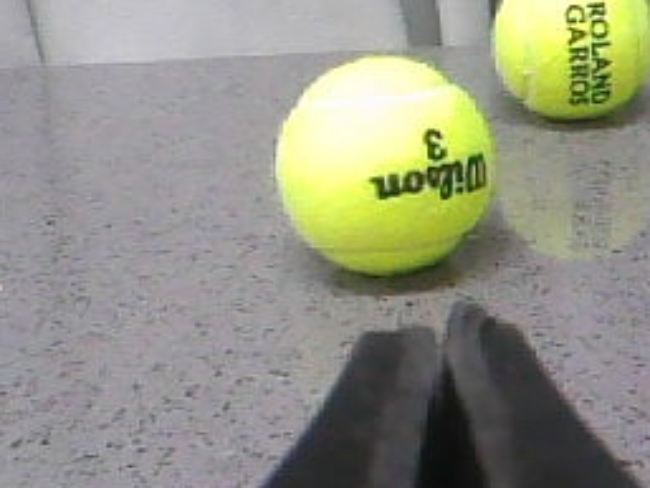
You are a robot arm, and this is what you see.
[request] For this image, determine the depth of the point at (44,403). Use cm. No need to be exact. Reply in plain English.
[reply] The estimated depth of the point at (44,403) from the camera is 35 cm.
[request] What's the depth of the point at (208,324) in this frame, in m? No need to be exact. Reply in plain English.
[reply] The point at (208,324) has a depth from the camera of 0.38 m.
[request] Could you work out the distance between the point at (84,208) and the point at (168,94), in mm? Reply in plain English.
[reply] In the real scene, the point at (84,208) and the point at (168,94) are separated by 148 mm, point to point.
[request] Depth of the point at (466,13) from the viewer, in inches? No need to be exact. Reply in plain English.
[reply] Measured from the camera, the point at (466,13) is 26 in away.
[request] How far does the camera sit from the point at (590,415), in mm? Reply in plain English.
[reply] The camera is separated from the point at (590,415) by 312 mm.
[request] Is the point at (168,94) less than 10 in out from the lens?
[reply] no
